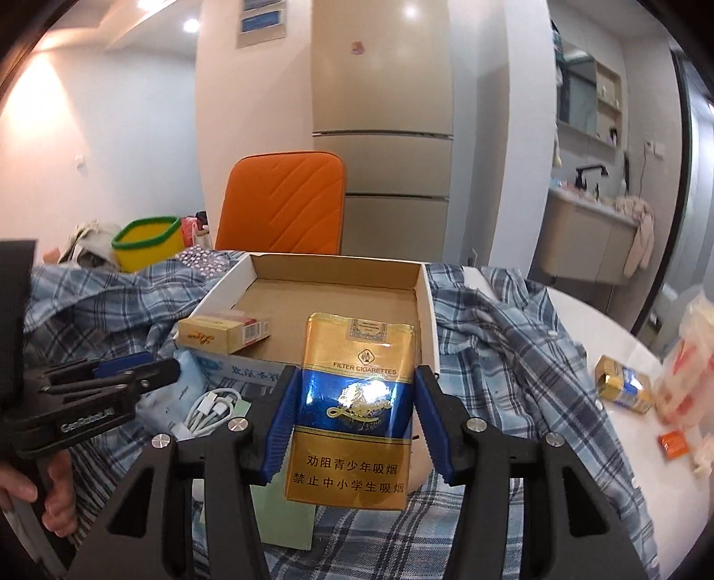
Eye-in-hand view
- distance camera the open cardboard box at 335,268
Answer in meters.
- 0.36 meters
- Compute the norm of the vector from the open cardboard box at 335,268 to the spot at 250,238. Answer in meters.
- 0.33 meters
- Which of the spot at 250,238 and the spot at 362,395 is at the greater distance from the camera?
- the spot at 250,238
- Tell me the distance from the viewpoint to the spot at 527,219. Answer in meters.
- 1.00 meters
